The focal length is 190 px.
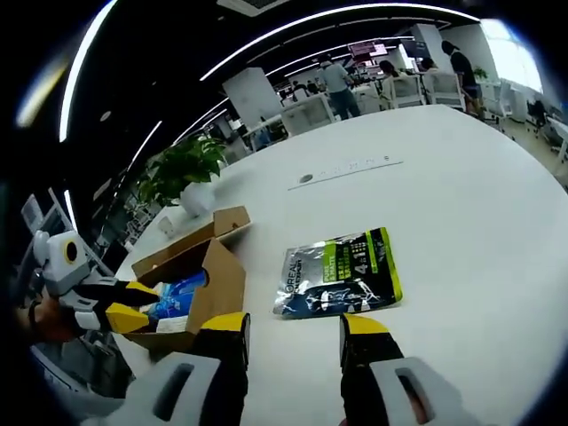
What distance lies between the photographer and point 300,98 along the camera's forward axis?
14.199ft

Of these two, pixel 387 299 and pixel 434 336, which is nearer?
pixel 434 336

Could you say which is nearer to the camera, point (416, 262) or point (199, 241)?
point (416, 262)

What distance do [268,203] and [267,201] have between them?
0.047 ft

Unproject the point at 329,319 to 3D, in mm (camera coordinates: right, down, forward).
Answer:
(41, 104, 196)

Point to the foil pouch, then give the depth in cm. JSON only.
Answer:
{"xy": [342, 271], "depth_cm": 23.3}

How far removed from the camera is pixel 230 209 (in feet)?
1.07

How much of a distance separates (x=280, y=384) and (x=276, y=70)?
6.72m

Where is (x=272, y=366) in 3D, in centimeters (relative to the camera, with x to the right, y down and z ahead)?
(-2.4, 16.1, 17.5)

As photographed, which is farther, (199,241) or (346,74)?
(346,74)

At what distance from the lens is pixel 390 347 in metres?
0.06

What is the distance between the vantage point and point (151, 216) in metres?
4.18

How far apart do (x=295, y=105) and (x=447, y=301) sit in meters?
1.80

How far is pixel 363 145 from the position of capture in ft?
1.63

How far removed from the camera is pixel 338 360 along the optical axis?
0.15 metres

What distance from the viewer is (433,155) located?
0.32 meters

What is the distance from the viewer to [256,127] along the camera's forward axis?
11.265 ft

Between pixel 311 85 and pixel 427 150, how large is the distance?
5.80 metres
